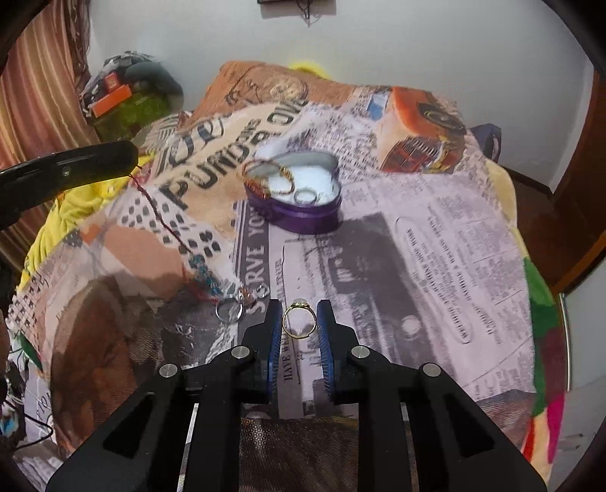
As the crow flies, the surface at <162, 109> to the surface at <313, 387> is 74.5 inches.
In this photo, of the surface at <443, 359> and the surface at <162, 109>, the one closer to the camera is the surface at <443, 359>.
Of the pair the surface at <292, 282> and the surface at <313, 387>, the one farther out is the surface at <292, 282>.
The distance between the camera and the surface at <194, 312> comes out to 5.9 inches.
